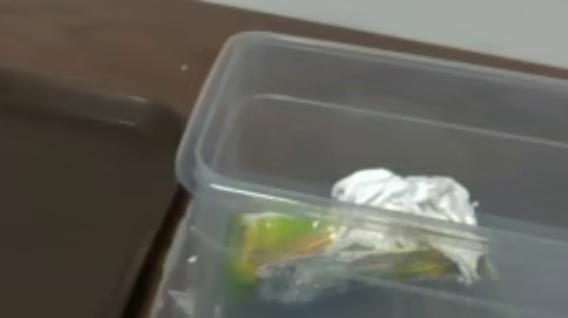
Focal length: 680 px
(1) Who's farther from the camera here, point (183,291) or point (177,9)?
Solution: Point (177,9)
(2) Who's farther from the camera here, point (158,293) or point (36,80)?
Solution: Point (36,80)
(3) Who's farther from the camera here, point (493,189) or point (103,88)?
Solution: Point (103,88)
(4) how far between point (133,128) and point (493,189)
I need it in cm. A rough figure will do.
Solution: 22 centimetres
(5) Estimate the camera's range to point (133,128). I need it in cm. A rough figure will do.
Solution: 43 centimetres
